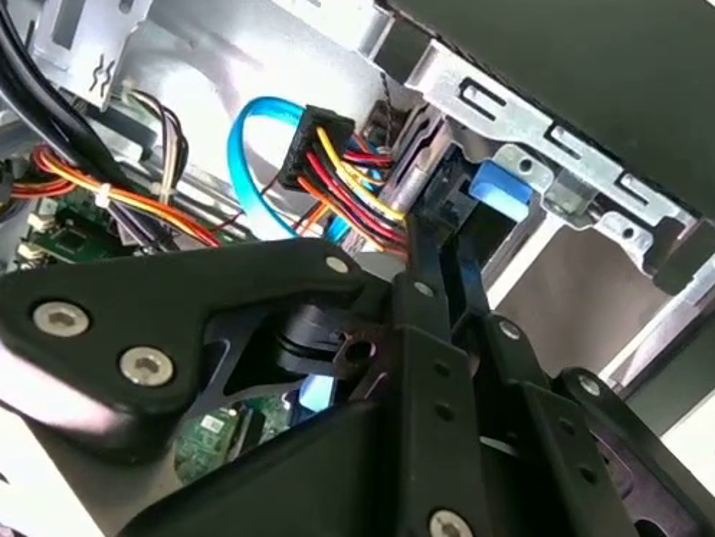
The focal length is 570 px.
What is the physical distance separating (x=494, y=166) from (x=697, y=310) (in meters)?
0.070

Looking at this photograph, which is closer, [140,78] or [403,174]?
[403,174]

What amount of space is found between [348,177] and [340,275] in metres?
0.058

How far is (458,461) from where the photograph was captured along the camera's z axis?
74 millimetres

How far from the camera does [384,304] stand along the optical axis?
0.118 metres

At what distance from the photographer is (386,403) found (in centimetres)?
8.7

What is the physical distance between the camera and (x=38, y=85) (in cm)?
19.3

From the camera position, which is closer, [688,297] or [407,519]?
[407,519]

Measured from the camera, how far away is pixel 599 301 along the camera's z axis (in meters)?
0.218

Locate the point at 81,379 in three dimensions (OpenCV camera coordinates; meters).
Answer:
(-0.032, 0.013, 0.067)

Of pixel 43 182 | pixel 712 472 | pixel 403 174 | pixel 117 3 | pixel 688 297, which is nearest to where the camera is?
pixel 688 297

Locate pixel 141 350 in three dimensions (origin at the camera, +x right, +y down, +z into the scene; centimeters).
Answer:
(-2.8, 1.1, 7.4)

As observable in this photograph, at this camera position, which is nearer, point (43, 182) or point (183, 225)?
point (183, 225)

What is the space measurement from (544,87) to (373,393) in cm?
7.9

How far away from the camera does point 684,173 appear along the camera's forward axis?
0.433ft

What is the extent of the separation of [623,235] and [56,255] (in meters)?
0.273

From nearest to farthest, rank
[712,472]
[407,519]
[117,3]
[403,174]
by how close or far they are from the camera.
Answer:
[407,519] → [403,174] → [117,3] → [712,472]

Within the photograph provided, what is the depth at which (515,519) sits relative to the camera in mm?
78

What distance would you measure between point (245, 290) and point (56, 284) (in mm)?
27

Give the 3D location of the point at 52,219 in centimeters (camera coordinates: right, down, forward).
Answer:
(-16.3, -2.6, 31.4)

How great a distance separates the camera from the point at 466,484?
0.071 meters

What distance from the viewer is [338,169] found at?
6.41 inches

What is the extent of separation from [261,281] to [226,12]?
233 mm
